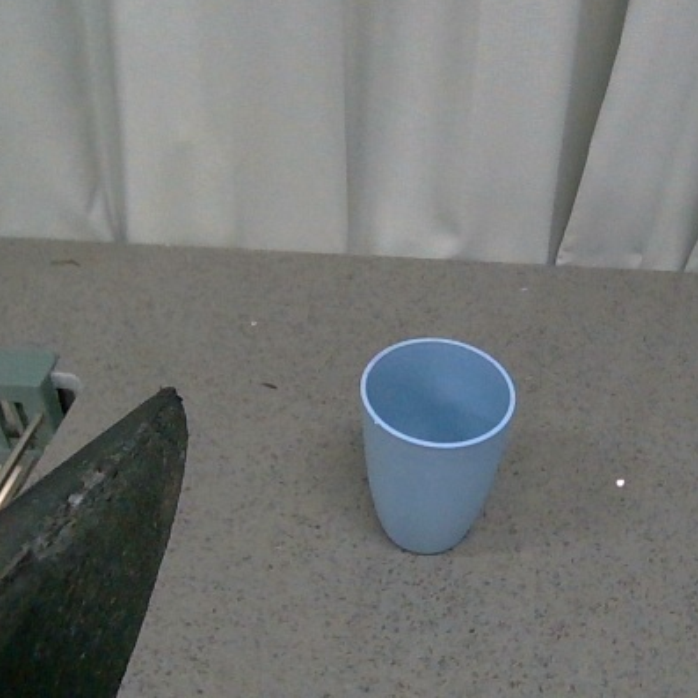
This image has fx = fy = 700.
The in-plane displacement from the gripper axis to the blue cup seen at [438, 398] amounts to 1 cm right and 19 cm down.
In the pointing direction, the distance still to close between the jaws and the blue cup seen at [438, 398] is 24 cm.
